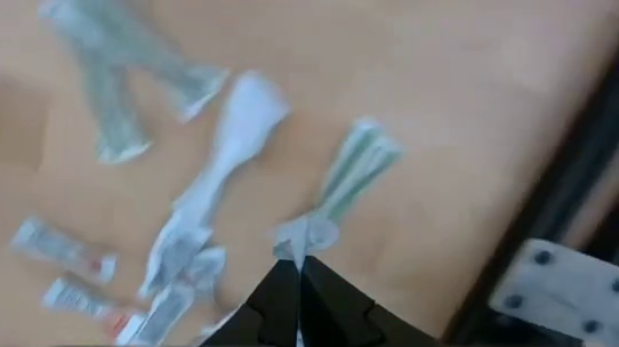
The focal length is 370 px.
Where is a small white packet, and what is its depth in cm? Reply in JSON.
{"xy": [40, 240], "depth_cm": 23.3}
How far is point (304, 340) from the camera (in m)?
0.09
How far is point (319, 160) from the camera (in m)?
0.22
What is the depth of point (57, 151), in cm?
21.7
